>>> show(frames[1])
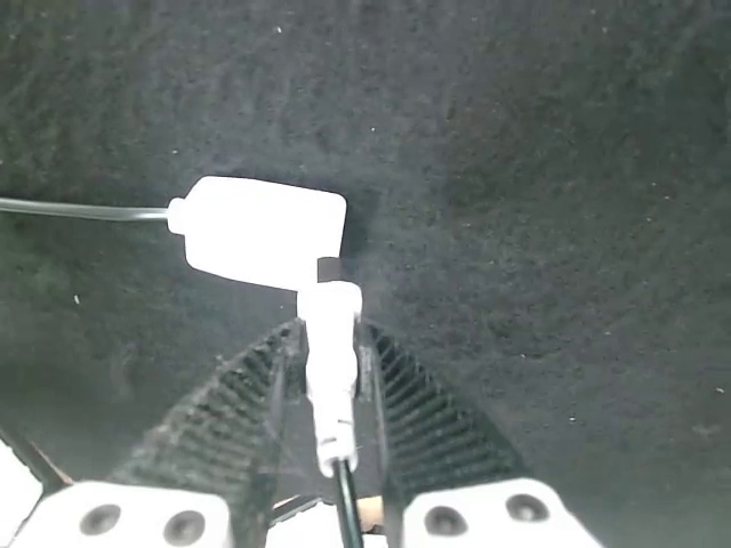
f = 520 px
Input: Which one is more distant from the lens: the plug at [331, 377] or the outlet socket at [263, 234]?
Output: The outlet socket.
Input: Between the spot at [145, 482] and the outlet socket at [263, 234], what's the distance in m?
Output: About 0.094 m.
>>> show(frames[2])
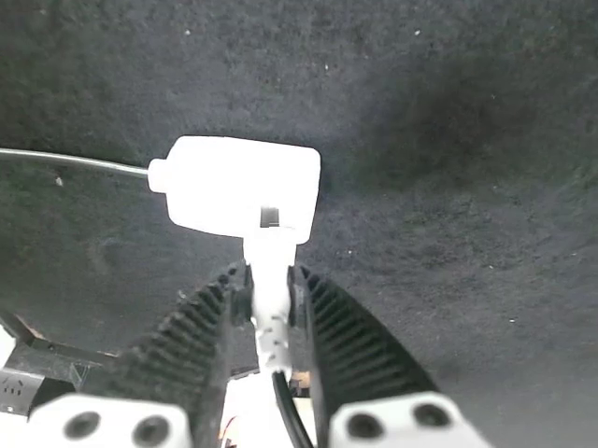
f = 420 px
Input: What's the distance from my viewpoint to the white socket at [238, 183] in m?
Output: About 0.137 m.
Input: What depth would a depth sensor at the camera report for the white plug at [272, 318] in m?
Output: About 0.121 m.
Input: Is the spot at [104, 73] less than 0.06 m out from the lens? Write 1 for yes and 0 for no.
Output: 0
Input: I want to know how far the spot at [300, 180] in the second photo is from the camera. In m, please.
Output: About 0.135 m.
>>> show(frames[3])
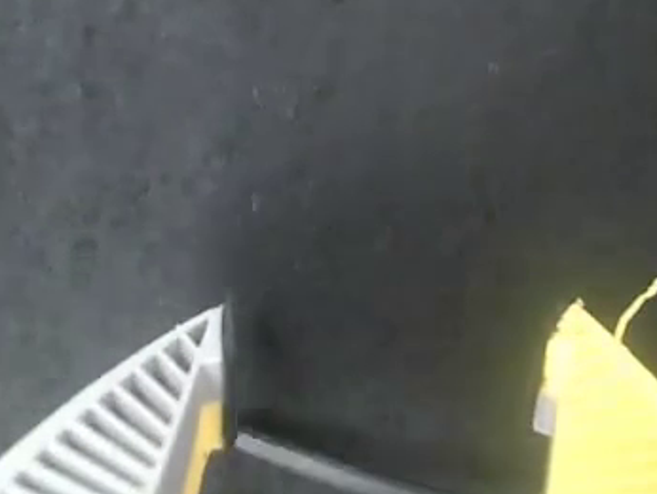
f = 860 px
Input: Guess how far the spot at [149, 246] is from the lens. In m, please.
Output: About 0.129 m.
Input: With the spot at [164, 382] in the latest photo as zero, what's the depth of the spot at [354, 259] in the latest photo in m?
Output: About 0.020 m.
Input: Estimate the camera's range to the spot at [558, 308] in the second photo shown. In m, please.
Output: About 0.198 m.
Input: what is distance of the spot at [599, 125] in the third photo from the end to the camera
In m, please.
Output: About 0.155 m.
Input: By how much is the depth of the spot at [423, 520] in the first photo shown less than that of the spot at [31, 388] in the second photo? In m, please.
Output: 0.192 m.
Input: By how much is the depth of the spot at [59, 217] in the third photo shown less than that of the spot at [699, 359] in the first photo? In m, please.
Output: 0.076 m.
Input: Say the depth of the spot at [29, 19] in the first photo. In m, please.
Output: About 0.145 m.
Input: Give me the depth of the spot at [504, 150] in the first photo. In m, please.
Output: About 0.160 m.
